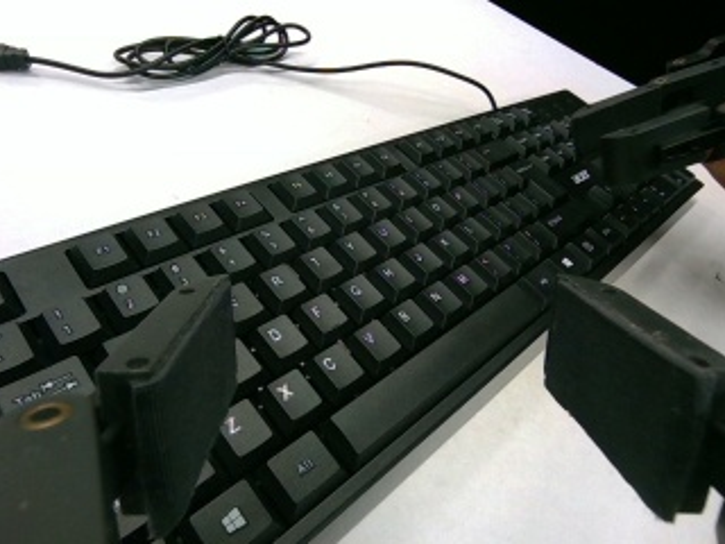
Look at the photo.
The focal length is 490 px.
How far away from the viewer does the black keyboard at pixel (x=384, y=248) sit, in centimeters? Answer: 20.6 cm
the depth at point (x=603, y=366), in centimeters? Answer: 8.2 cm
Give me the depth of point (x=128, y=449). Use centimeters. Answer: 6.5 cm
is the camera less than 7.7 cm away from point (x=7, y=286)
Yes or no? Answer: no
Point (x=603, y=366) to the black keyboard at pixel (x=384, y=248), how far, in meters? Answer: 0.130 m
